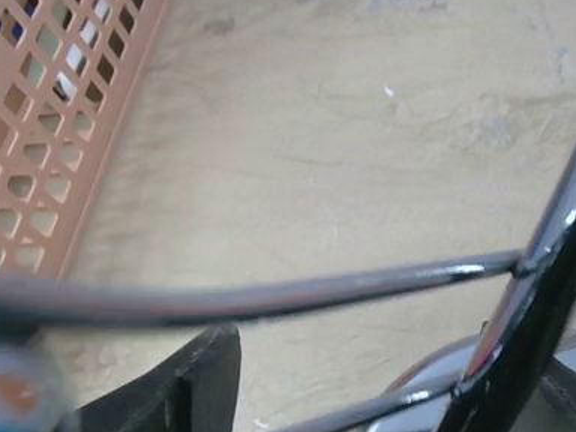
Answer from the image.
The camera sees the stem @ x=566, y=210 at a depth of 68 mm.
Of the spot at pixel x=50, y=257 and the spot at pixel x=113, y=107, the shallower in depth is the spot at pixel x=50, y=257.
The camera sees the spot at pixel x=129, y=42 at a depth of 420 mm.
